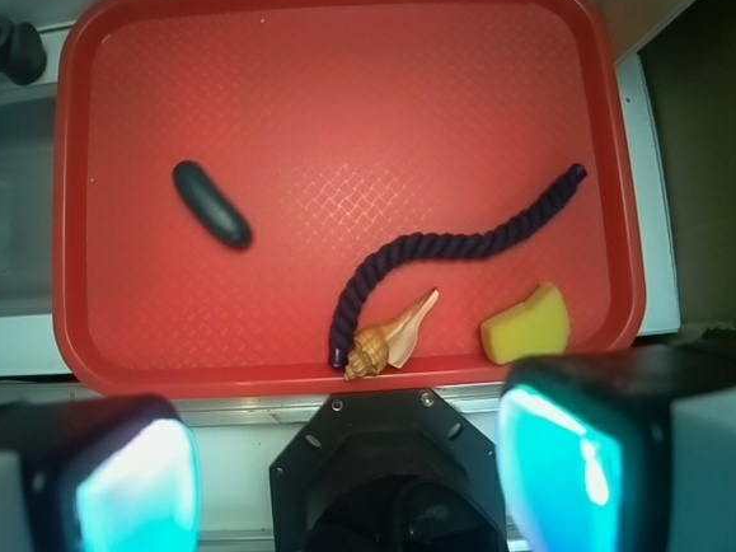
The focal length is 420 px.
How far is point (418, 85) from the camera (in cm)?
30.8
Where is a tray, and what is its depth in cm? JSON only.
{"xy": [74, 190], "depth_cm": 29.0}
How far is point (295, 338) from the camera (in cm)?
29.0
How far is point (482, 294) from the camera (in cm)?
29.4
